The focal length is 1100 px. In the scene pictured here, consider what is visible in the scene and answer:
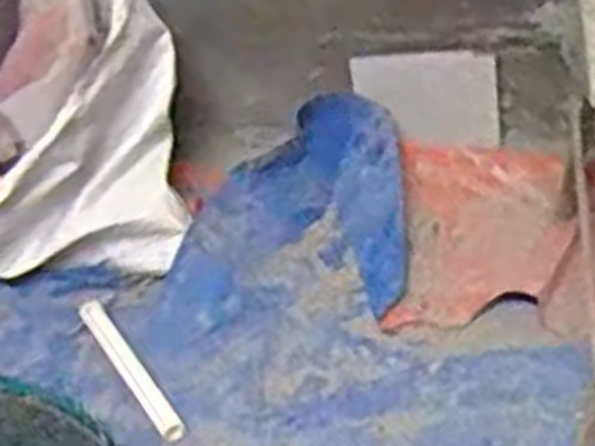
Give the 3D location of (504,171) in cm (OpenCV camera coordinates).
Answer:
(25.9, -6.4, 138.2)

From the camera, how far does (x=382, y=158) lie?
1405mm

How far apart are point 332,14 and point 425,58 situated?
13.7 cm

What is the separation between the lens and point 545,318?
122.5cm

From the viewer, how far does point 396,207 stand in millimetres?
1368

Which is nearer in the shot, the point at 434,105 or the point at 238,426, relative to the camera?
the point at 238,426

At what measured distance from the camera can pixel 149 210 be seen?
134.2 cm

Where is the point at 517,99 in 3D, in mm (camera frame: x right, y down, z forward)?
(287, -160, 1448)

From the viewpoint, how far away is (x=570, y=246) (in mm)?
1309

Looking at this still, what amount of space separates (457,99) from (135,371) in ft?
1.84

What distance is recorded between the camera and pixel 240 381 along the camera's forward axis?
3.900ft

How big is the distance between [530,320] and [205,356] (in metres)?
0.36

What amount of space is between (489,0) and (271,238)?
39.0 centimetres

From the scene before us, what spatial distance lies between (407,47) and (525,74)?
6.12 inches

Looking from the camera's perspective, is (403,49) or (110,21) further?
(403,49)

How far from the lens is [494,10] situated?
136.6 cm

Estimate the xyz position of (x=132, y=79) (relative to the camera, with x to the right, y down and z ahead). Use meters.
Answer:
(-0.180, -0.156, 1.229)

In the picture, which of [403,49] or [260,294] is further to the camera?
[403,49]

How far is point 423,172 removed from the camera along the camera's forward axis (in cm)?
140.0

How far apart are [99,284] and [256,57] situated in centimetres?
35.1

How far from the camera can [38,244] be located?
1269mm
